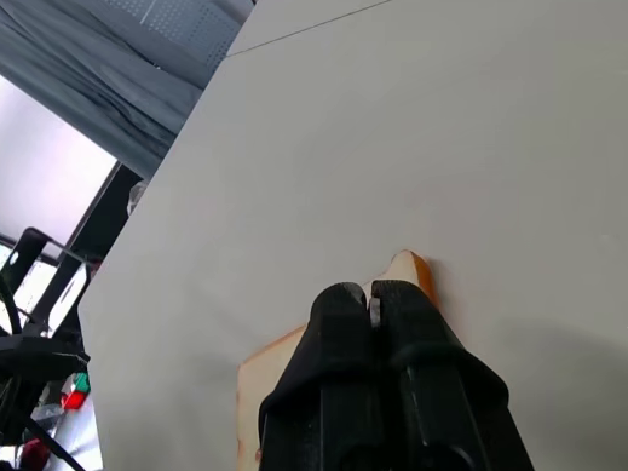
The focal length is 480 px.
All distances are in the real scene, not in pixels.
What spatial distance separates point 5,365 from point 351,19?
328 millimetres

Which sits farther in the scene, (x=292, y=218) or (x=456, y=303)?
(x=292, y=218)

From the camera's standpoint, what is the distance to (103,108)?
4.212 ft

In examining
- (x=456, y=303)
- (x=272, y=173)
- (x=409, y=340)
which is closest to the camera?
(x=409, y=340)

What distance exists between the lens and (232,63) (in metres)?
0.617

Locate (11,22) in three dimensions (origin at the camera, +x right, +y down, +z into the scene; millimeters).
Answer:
(-741, -522, 1190)

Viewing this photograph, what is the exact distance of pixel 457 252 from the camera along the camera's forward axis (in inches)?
7.14

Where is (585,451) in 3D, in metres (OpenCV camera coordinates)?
(0.069, 0.055, 0.118)

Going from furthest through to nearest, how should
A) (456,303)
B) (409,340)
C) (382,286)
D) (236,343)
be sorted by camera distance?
(236,343) → (456,303) → (382,286) → (409,340)

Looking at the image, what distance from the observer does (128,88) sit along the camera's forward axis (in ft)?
4.175

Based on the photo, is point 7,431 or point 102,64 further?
point 102,64

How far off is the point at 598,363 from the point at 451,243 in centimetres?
7.1

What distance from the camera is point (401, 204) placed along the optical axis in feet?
0.727

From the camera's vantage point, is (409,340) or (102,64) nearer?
(409,340)

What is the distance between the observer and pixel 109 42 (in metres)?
1.258

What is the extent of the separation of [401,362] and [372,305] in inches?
0.95

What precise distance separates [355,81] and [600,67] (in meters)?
0.171

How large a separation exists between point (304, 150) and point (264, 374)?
0.539 ft

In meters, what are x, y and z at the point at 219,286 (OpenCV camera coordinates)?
(-0.065, 0.036, 0.330)

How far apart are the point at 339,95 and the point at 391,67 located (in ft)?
0.158

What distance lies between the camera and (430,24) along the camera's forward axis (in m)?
0.280

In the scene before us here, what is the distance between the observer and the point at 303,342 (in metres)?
0.074

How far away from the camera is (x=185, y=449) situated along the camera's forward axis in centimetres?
26.2
